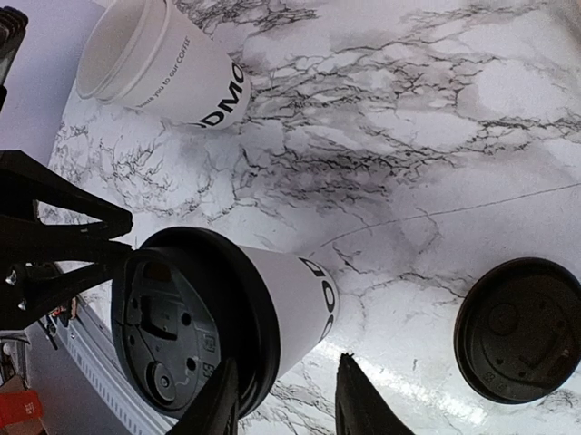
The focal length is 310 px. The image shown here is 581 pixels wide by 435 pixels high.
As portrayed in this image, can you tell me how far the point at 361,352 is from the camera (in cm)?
18.8

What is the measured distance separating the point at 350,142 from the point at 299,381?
0.571 ft

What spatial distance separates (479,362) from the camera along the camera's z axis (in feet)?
0.442

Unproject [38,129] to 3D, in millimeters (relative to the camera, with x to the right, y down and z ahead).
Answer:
(-516, -181, 505)

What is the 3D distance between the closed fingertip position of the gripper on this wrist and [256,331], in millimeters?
17

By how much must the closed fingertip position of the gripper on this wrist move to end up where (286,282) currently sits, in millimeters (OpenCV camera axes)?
(0, -22, 42)

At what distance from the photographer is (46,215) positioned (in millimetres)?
495

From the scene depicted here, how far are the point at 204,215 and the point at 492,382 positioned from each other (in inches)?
9.76

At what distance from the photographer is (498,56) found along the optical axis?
0.158 meters

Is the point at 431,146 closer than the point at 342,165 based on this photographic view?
Yes

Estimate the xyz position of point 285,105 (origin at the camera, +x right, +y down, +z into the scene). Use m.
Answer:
(0.002, -0.087, 0.238)

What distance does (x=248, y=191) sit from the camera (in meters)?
0.247

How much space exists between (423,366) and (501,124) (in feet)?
0.522

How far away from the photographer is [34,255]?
100 millimetres

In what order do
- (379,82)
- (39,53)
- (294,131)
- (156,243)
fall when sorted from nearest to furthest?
(156,243), (379,82), (294,131), (39,53)

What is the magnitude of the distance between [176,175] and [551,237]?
309 millimetres

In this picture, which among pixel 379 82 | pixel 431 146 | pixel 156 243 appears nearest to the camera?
pixel 156 243

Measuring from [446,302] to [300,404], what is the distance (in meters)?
0.129

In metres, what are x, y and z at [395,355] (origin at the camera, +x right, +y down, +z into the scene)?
(0.071, 0.089, 0.176)

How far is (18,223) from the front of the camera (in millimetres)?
97

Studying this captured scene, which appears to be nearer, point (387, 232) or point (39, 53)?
point (387, 232)

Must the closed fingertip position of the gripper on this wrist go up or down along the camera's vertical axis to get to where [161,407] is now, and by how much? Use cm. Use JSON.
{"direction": "down", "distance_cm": 2.5}

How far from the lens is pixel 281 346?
0.363ft

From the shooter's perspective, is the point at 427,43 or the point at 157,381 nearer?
the point at 157,381

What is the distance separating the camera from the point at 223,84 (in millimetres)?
222

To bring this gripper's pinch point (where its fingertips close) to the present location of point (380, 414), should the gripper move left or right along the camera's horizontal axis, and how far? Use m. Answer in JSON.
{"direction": "right", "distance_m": 0.022}

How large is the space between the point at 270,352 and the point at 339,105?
0.177m
